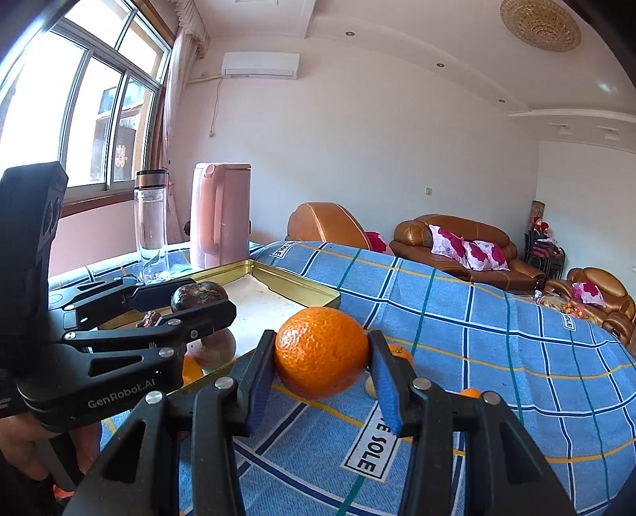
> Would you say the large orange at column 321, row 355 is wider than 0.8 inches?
yes
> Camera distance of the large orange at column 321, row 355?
3.7 inches
